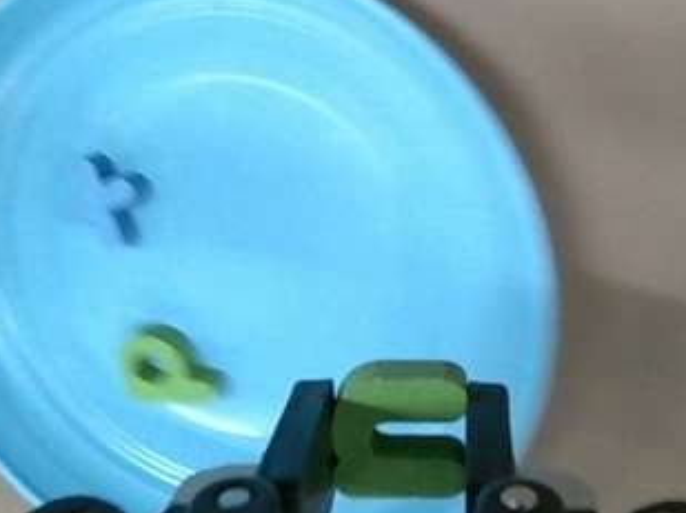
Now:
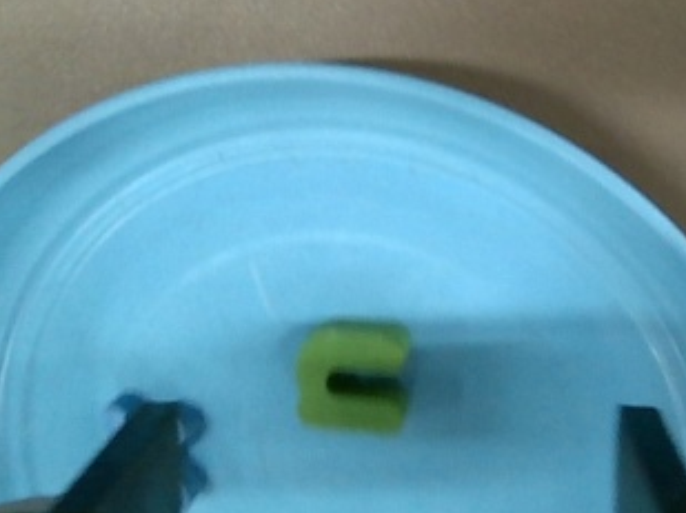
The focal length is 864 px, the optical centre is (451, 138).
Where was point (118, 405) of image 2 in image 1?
[90, 160]
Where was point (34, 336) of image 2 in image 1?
[45, 90]
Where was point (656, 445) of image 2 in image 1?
on the gripper
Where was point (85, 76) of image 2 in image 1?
out of view
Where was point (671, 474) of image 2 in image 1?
on the gripper
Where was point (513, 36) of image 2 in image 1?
out of view
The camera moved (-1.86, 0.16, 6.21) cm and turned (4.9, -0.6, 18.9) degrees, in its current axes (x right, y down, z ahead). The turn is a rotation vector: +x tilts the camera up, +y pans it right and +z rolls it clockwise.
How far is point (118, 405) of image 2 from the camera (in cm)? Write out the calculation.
Match in image 1: (90, 160)
Lens distortion: small
With the camera's turn undone = (90, 160) rotated by (-4.9, 0.6, -18.9) degrees = (135, 348)
Parallax in y = 348 − 405 = -57 px
Pixels from centre = 348 − 138 = 210 px
Depth = (focal length × move down − pixels from centre × move ahead) ÷ parallax = (864 × 0.16 − 210 × 6.21) ÷ (-57) = (138.24 − 1304.1) ÷ (-57) = -1165.86 ÷ (-57) = 20.5 cm
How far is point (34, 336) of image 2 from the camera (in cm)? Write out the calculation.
Match in image 1: (45, 90)
Lens distortion: small
With the camera's turn undone = (45, 90) rotated by (-4.9, 0.6, -18.9) degrees = (72, 295)
Parallax in y = 295 − 336 = -41 px
Pixels from centre = 295 − 138 = 157 px
Depth = (focal length × move down − pixels from centre × move ahead) ÷ parallax = (864 × 0.16 − 157 × 6.21) ÷ (-41) = (138.24 − 974.97) ÷ (-41) = -836.73 ÷ (-41) = 20.4 cm
